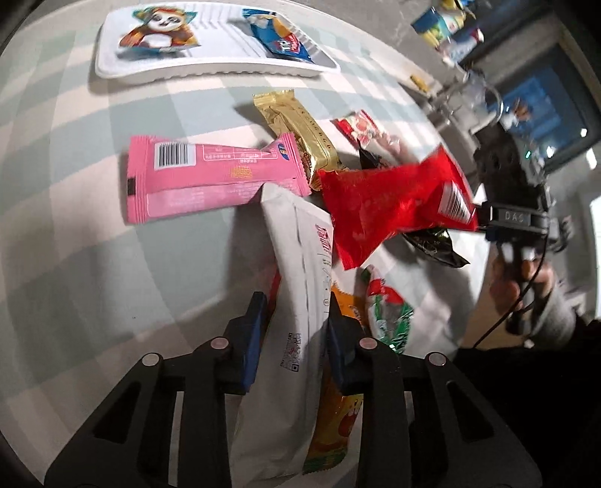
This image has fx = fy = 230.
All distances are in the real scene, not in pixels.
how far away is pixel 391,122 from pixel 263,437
414 mm.
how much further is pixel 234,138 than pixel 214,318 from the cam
44 mm.
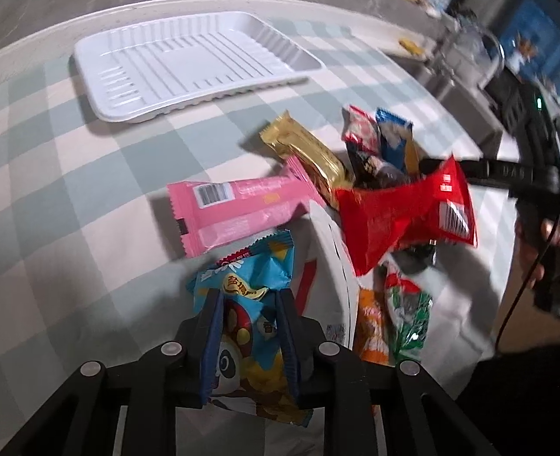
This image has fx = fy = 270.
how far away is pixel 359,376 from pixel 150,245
153 mm.
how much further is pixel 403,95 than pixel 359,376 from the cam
363 mm.
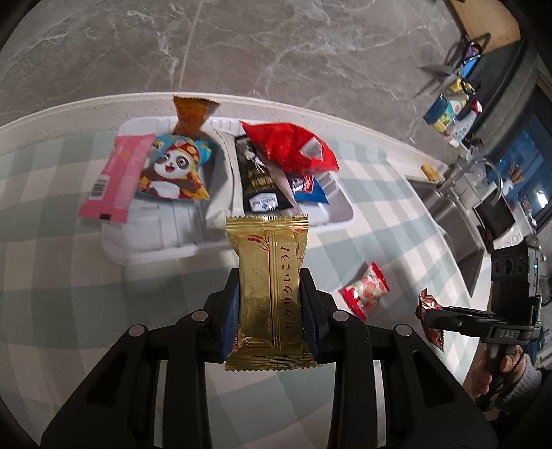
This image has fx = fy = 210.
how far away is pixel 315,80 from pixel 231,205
265 mm.
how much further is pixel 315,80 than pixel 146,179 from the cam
121 mm.
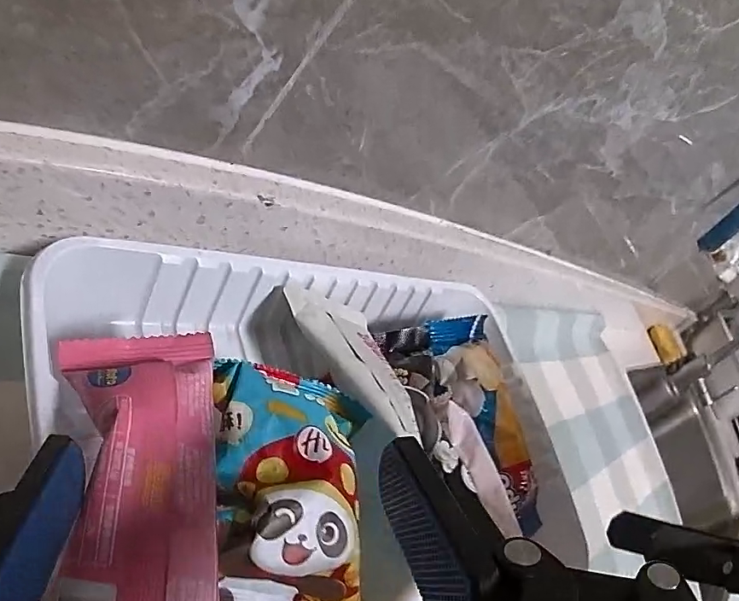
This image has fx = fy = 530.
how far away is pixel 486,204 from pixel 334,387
159 mm.
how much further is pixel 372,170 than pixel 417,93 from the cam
33 mm.
